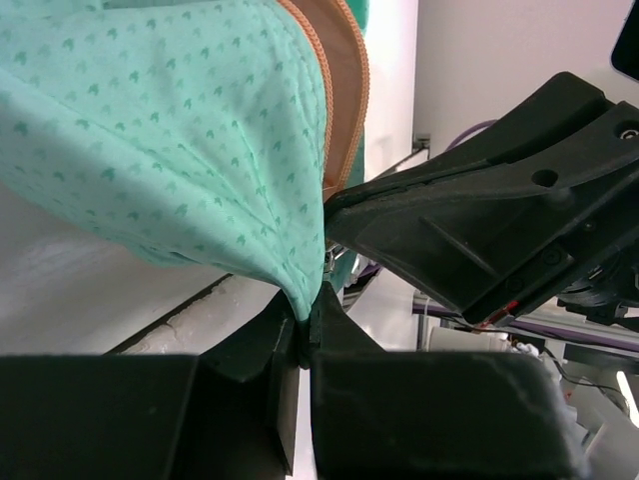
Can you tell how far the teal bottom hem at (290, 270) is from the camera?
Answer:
11.1 cm.
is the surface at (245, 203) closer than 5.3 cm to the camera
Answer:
Nope.
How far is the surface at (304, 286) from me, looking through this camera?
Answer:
11.3 cm.
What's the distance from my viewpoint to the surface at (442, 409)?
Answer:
3.1 cm.
